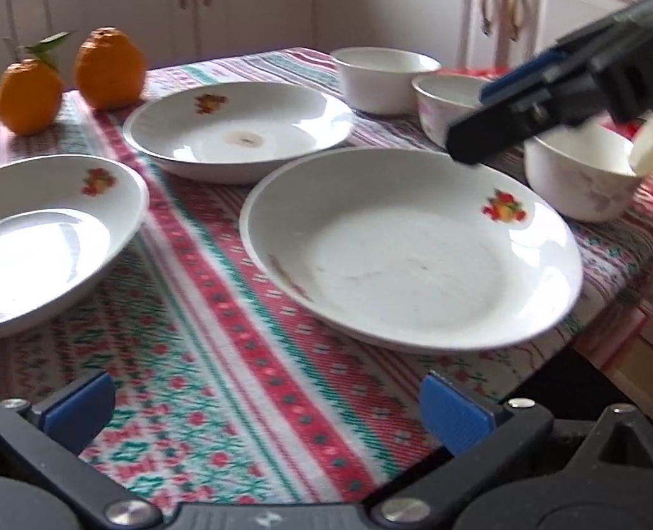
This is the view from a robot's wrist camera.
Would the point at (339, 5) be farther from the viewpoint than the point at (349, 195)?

Yes.

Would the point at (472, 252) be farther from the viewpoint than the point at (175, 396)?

Yes.

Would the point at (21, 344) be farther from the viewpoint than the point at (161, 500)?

Yes.

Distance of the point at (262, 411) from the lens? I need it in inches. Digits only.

7.2

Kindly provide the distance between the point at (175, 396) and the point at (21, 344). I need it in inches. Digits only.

3.5

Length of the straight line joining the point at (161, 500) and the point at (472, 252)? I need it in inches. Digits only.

8.2

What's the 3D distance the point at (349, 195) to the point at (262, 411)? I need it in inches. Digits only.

6.3

